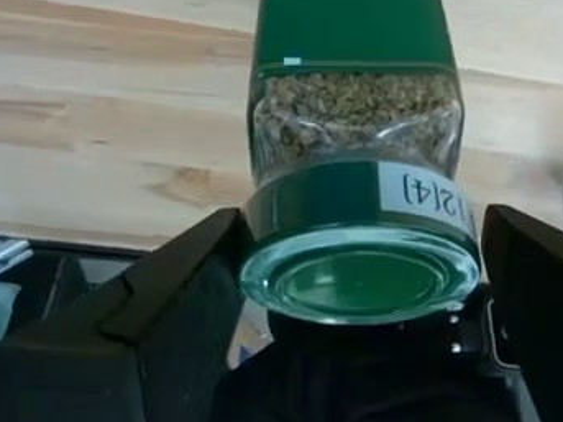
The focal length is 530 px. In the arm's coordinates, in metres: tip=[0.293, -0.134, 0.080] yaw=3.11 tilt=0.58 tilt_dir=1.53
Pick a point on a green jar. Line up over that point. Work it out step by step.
Green jar: pixel (358, 99)
Spot straight below the gripper: (364, 227)
Gap right in the picture ≈ -0.002 m
Gap up in the picture ≈ 0.026 m
Picture right, in the arm's axes = (cos(yaw), sin(yaw)) = (cos(3.11), sin(3.11)) = (-1.000, 0.032)
Picture up, in the arm's axes = (-sin(yaw), cos(yaw)) = (-0.032, -1.000)
Move = gap right × picture right + gap up × picture up = -0.002 × (-1.000, 0.032) + 0.026 × (-0.032, -1.000) = (0.001, -0.026) m
New position = tip + move = (0.293, -0.134) + (0.001, -0.026) = (0.294, -0.160) m
Length of the move = √(0.001² + (-0.026)²) = 0.026 m
Lined up before moving (within 0.02 m)? 0.026 ≥ 0.02, so no
